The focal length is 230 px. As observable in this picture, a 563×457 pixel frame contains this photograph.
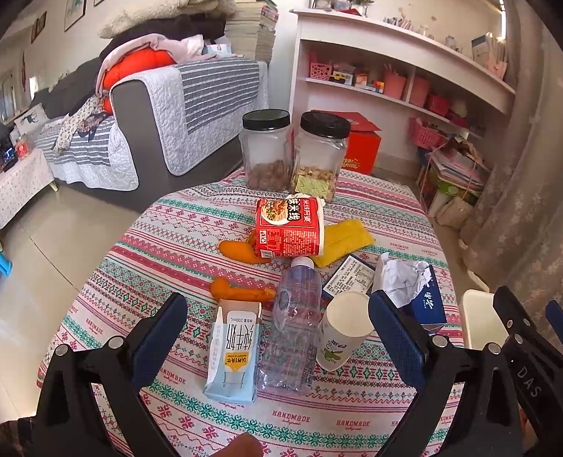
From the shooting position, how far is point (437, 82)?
739 mm

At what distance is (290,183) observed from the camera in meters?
0.456

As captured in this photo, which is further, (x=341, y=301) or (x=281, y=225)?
(x=281, y=225)

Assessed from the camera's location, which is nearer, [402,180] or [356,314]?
[356,314]

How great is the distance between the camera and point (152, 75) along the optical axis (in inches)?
14.77

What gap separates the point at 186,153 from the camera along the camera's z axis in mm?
588

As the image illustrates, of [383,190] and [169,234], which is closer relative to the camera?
[169,234]

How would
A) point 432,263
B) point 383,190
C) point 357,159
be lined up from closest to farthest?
point 432,263 → point 383,190 → point 357,159

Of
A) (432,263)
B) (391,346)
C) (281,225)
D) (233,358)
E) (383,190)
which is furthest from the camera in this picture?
(383,190)

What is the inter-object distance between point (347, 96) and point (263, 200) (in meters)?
1.043

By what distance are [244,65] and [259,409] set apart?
0.981 metres

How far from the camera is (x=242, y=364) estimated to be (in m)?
0.195

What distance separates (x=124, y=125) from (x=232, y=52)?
0.612m

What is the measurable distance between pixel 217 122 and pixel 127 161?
32.9 centimetres

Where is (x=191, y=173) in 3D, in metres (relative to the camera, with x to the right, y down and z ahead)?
(-0.281, -0.173, 0.650)

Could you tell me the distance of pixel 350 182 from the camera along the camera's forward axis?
51.4cm

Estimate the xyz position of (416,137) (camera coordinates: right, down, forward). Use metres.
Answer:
(0.671, -0.453, 0.909)

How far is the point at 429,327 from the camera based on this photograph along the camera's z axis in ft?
0.753

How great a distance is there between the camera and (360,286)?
0.296 meters

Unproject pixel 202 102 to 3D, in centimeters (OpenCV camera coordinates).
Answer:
(-23.5, -38.1, 57.6)

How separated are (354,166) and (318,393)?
0.875 m

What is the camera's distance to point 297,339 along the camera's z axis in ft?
0.708

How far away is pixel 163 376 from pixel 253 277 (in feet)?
0.612
